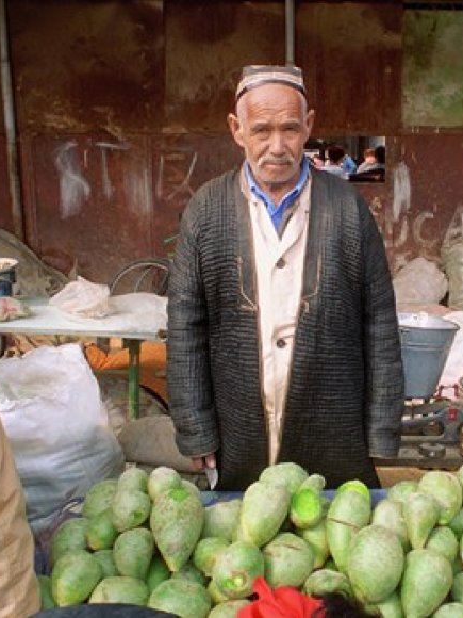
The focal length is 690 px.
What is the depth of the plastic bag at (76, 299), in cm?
395.3
